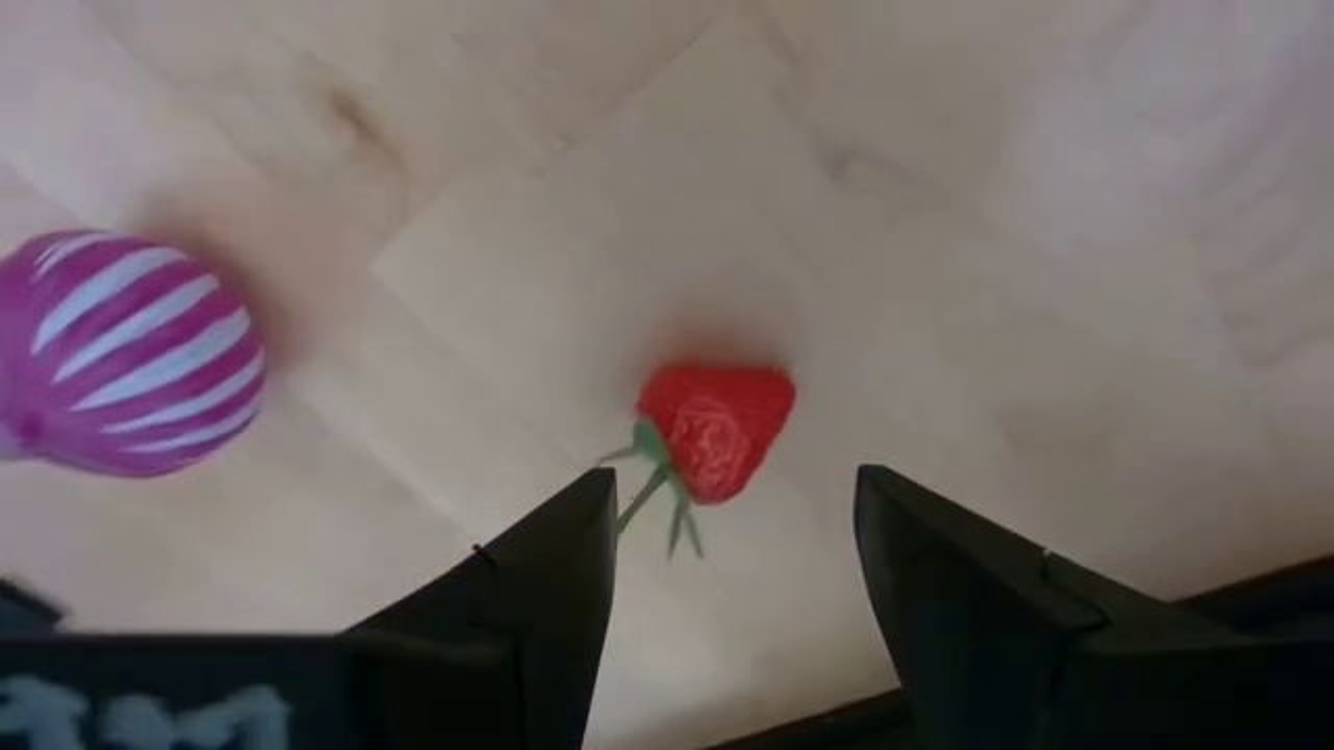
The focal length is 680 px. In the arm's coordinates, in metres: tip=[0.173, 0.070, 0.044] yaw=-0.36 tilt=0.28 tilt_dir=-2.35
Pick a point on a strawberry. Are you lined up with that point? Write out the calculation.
Strawberry: pixel (715, 432)
Spot straight below the gripper: (744, 323)
Gap right in the picture ~ -0.004 m
Gap up in the picture ~ -0.011 m
Picture right, in the arm's axes = (cos(yaw), sin(yaw)) = (cos(-0.36), sin(-0.36)) = (0.936, -0.352)
Picture up, in the arm's axes = (-sin(yaw), cos(yaw)) = (0.352, 0.936)
Move = gap right * picture right + gap up * picture up = -0.004 * (0.936, -0.352) + (-0.011) * (0.352, 0.936) = (-0.008, -0.009) m
New position = tip + move = (0.173, 0.070) + (-0.008, -0.009) = (0.165, 0.061) m
Distance to move = sqrt((-0.008)**2 + (-0.009)**2) = 0.012 m
Lined up (within 0.02 m)? 0.012 < 0.02, so yes
